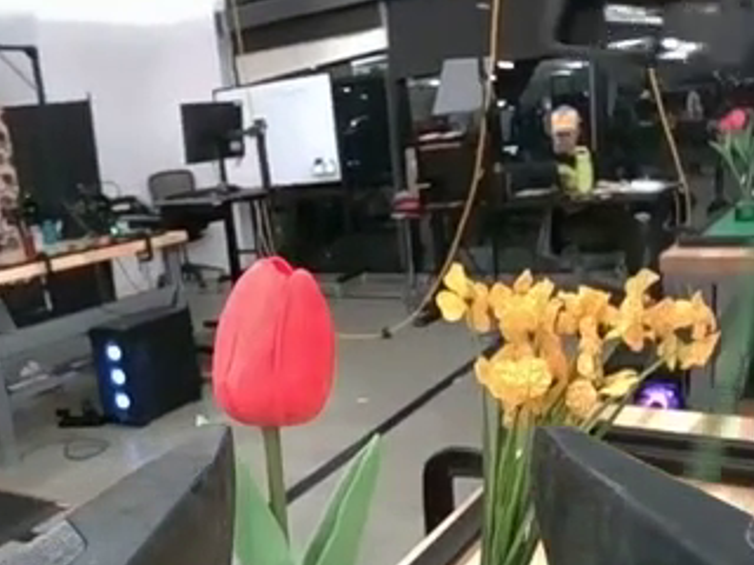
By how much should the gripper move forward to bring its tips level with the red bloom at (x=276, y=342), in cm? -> 9.6
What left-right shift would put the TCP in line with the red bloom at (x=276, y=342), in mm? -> left 21
